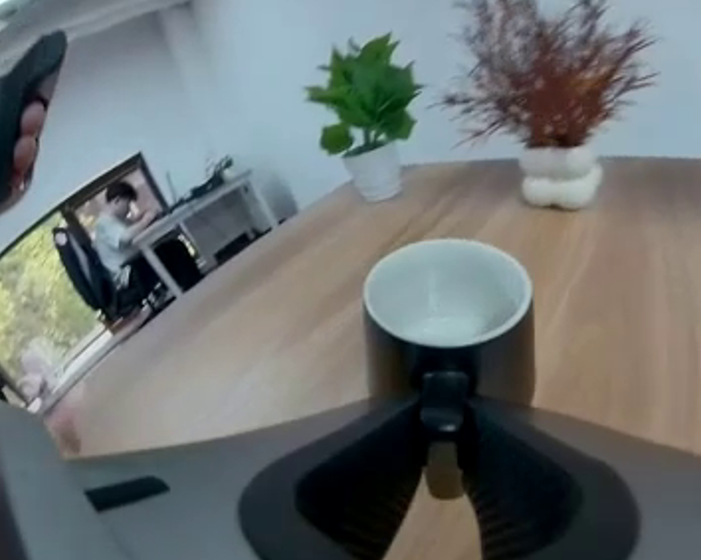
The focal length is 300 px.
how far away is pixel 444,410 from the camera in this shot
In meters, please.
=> ~0.096 m.
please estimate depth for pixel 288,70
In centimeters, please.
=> ~168.8 cm.
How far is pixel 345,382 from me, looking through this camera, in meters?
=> ~0.254 m.
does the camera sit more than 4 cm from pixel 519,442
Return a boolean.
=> True
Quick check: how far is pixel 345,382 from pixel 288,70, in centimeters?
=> ~204.9 cm.
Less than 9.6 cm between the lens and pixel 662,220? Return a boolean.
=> False
